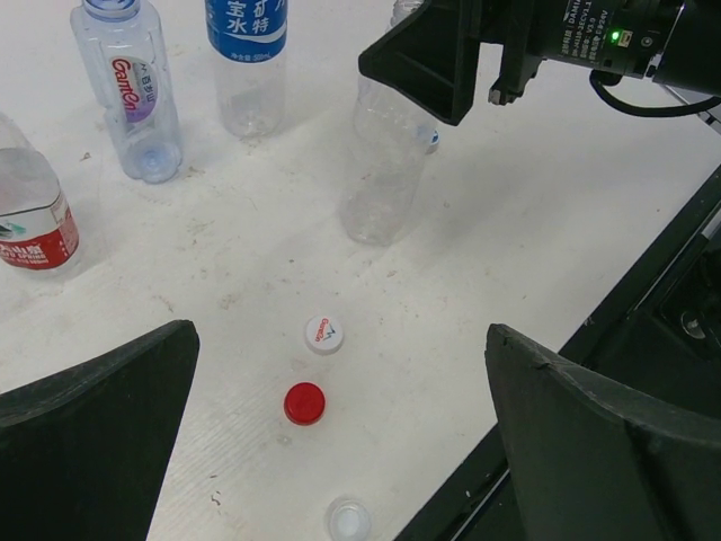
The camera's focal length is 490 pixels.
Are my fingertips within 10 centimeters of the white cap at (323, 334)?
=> nope
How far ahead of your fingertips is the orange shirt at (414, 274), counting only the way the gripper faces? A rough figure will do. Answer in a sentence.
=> This photo doesn't show any orange shirt.
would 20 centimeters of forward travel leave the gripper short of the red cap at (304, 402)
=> nope
